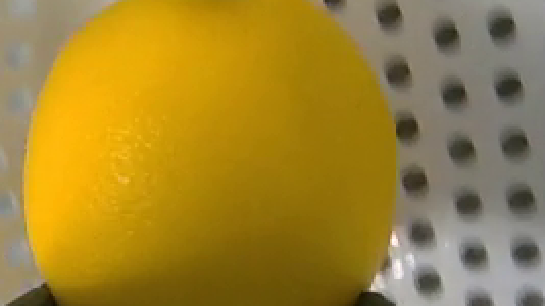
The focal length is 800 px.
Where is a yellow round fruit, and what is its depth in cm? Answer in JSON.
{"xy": [213, 151], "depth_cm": 12.0}
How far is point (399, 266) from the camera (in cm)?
18.1
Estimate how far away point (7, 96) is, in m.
0.176
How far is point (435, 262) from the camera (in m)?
0.178
